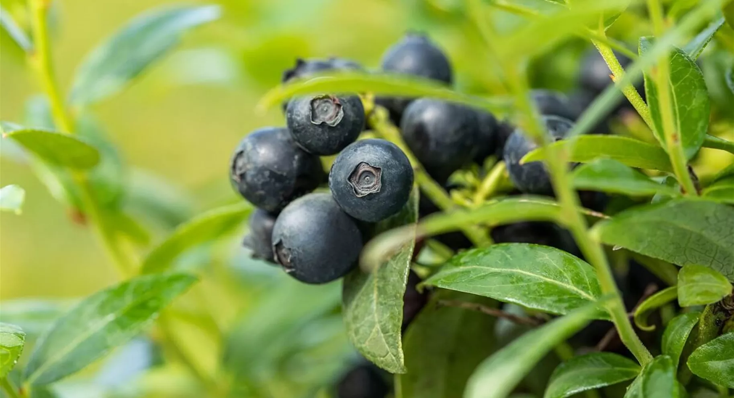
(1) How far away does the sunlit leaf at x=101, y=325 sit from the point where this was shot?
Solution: Maybe 17.1 cm.
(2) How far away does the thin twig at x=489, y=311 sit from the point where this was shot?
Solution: Maybe 16.9 cm.
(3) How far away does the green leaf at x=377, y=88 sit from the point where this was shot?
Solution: Maybe 12.4 cm.
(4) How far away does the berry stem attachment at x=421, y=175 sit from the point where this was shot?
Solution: Maybe 16.4 cm.
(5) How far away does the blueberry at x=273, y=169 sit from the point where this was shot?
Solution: Maybe 16.0 cm.
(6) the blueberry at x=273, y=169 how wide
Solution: Somewhere near 1.4 cm.
